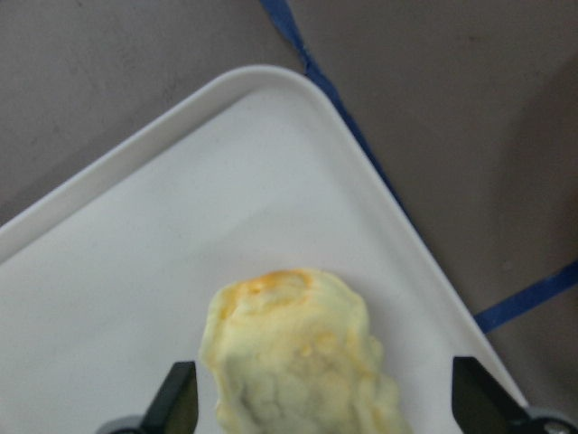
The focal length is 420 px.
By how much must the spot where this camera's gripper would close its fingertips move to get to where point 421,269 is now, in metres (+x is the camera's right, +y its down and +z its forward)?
(0.045, -0.035, 0.024)

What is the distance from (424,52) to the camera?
18.1 centimetres

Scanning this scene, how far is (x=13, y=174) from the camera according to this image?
18.9 centimetres

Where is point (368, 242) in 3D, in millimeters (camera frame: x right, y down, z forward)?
(34, 11, 186)

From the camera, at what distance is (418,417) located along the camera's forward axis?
0.193 m

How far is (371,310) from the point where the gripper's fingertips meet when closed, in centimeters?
4.1

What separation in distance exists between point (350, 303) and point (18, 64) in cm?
17.7

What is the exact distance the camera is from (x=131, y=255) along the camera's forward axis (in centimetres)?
19.0

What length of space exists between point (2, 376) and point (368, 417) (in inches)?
6.68

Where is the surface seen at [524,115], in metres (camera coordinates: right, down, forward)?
(0.102, -0.044, 0.183)

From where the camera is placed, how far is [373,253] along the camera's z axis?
7.35 inches

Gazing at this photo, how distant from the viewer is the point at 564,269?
0.188 m

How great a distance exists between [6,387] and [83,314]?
53 mm

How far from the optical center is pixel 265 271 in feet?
0.619

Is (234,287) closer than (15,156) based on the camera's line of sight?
Yes

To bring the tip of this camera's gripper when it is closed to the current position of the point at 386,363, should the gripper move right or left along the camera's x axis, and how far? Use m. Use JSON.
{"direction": "right", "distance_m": 0.032}

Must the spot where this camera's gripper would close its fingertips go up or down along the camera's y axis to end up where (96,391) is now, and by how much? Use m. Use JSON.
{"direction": "down", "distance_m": 0.024}

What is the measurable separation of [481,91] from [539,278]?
8.8cm

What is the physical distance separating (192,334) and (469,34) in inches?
7.07

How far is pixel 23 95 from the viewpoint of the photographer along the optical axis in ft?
0.608

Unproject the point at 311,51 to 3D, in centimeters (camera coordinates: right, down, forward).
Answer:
(0.9, -7.1, 18.2)

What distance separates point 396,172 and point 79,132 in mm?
141

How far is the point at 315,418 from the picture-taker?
0.152 meters
